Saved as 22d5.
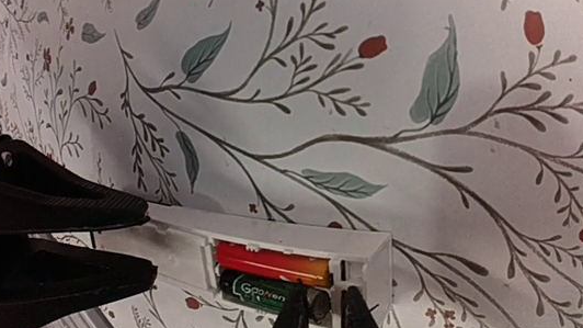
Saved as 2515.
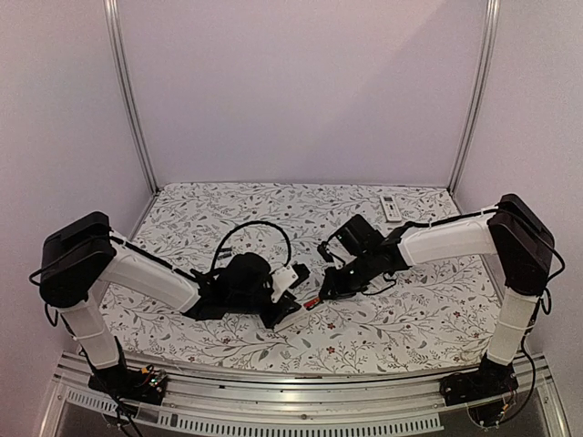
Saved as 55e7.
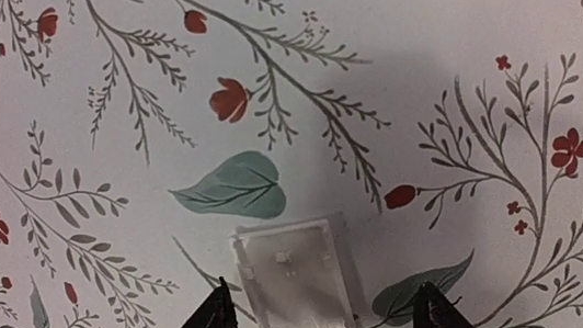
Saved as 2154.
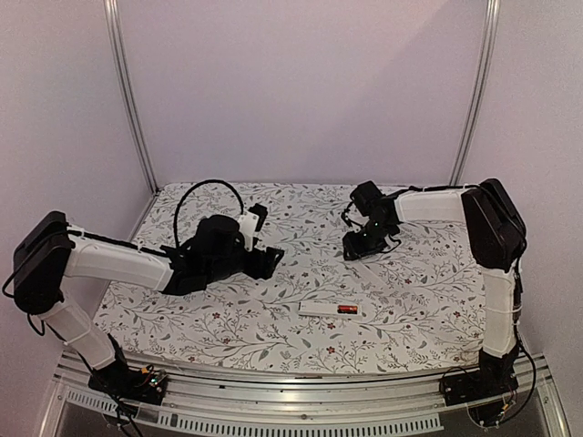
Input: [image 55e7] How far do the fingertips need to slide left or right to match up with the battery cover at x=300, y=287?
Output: Left 0.006 meters
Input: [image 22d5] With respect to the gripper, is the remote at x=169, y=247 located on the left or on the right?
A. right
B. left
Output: B. left
